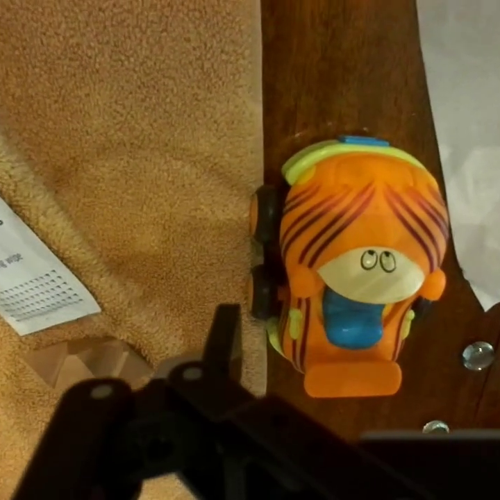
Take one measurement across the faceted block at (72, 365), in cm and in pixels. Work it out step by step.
True size ≈ 5.8 cm
Edges: (32, 368), (144, 360)
Size in the image = √((144 - 32)² + (368 - 360)²) = 112 px
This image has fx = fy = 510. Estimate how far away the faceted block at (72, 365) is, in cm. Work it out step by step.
Distance from the camera = focal length · true size / size in the image = 510 · 5.8 / 112 = 26.4 cm
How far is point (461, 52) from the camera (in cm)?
24.1
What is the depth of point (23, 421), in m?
0.292
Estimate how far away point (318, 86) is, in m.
0.243
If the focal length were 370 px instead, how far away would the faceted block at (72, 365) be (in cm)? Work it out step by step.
Distance from the camera = focal length · true size / size in the image = 370 · 5.8 / 112 = 19.2 cm
